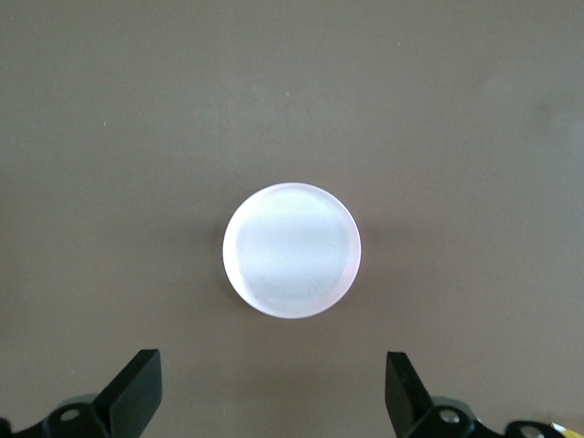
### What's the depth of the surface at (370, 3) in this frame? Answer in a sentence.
I'd say 49.6 cm.

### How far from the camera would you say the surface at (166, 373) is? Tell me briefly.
Estimated at 55.0 cm.

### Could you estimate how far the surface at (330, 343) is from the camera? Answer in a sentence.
The surface at (330, 343) sits about 55.2 cm away.

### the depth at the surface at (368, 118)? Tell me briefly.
Depth: 51.4 cm.

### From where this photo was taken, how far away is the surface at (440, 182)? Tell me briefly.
Around 52.7 cm.

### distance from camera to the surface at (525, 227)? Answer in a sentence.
I'd estimate 53.8 cm.

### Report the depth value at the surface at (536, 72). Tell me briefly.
Around 51.1 cm.

